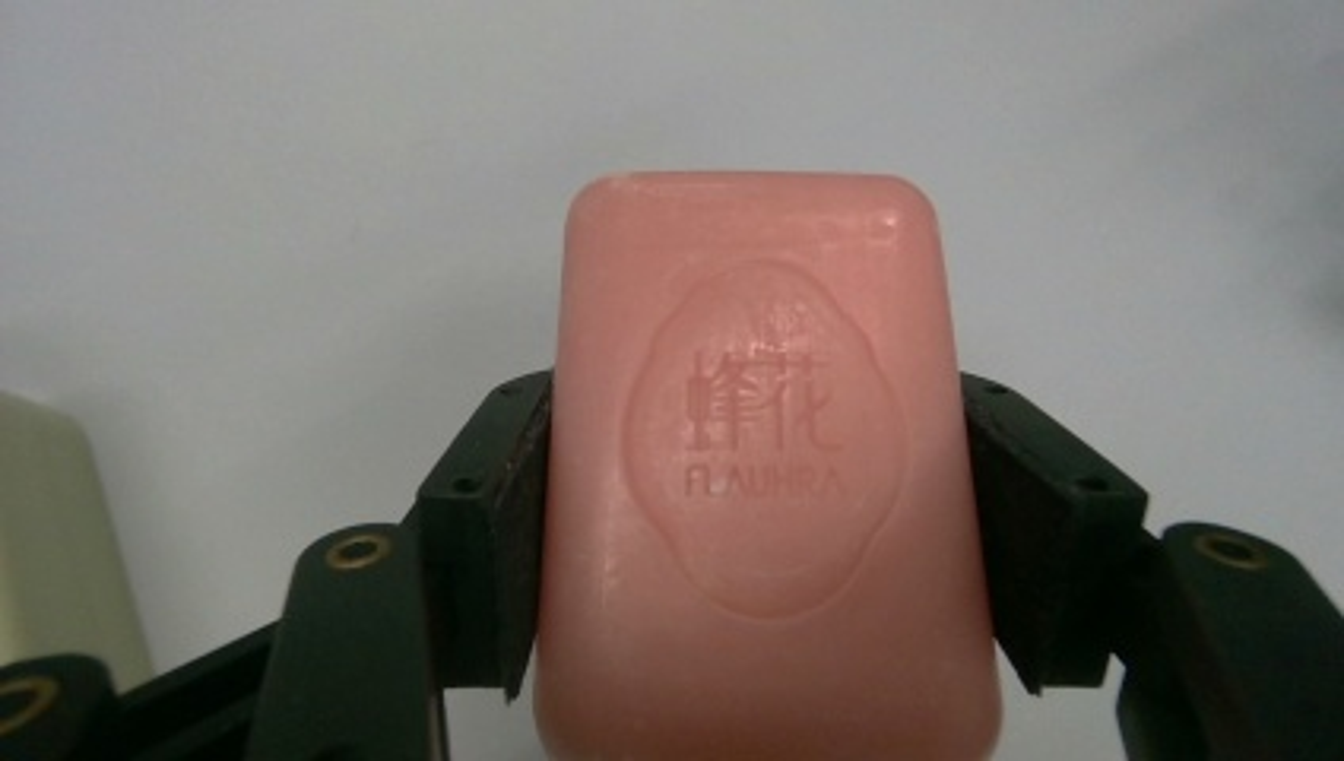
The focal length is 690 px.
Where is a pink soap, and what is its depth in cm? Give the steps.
Position in the image: (762, 477)
Endpoints: (553, 467), (968, 467)
Span in pixels = 968 - 553 = 415 px
True span: about 4.4 cm
Depth = focal length * true span / span in pixels = 690 * 4.4 / 415 = 7.3 cm
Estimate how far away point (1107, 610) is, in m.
0.067
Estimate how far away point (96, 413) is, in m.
0.160
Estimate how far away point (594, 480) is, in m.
0.071
